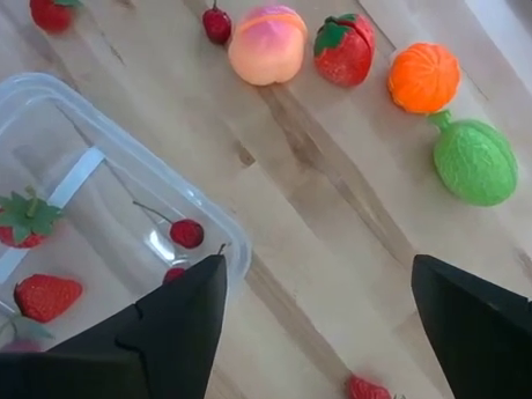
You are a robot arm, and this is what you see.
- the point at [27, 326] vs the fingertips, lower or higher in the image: Lower.
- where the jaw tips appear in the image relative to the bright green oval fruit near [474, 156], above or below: Below.
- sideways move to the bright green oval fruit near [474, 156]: Right: 11.8 cm.
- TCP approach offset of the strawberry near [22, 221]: 12.2 cm.
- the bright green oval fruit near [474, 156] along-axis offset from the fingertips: 17.0 cm.
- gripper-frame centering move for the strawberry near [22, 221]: Left: 18.3 cm / down: 3.5 cm.
